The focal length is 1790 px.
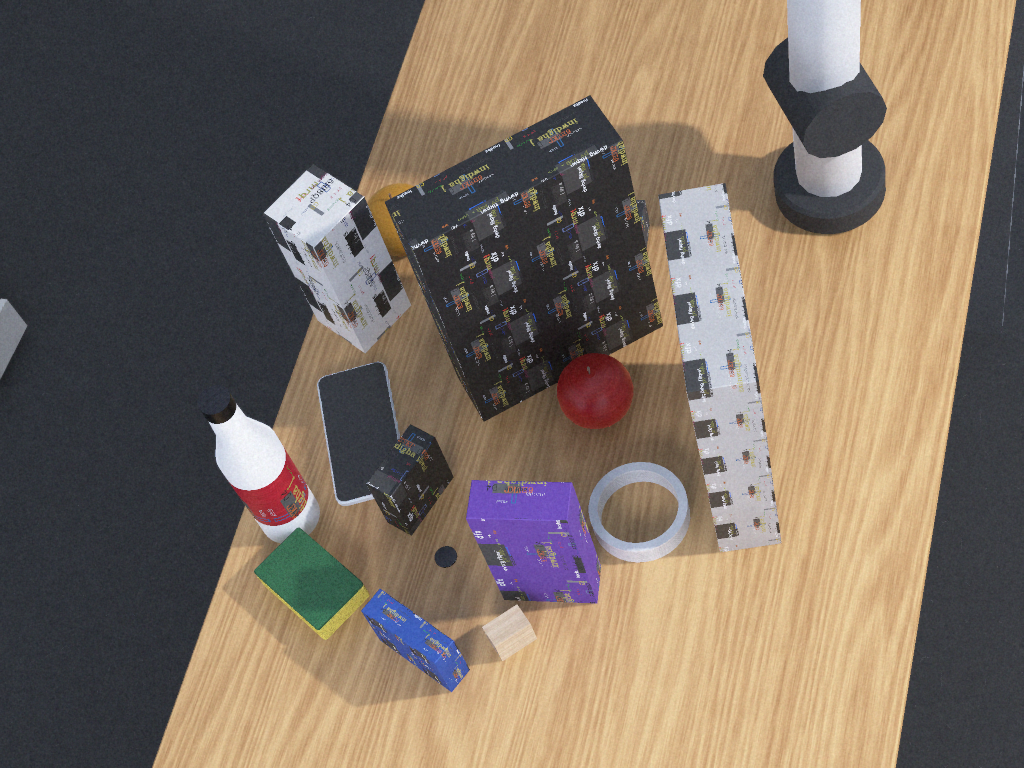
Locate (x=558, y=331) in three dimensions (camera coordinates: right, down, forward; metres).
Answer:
(0.045, -0.050, 1.718)

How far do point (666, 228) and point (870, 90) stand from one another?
11.71 inches

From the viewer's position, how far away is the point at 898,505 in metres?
1.651

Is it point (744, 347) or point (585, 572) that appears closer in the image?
point (744, 347)

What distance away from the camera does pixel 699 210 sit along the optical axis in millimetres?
1496

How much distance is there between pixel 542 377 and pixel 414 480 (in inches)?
6.91

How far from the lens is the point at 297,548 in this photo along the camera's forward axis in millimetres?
1711

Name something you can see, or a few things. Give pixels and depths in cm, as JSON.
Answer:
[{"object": "block", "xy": [509, 632], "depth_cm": 162.0}]

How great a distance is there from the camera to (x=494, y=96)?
1.991 m

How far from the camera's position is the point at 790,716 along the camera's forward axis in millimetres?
1568

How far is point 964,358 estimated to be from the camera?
2652 mm

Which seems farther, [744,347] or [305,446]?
[305,446]

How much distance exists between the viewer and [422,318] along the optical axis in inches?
73.11

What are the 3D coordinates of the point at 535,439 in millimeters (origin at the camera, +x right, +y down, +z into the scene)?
(23, 54, 1758)

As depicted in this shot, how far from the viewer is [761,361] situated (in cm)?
175.5

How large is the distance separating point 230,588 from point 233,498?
1041mm

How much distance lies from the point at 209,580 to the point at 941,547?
1.076m

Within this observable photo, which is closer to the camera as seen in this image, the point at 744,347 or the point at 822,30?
the point at 744,347
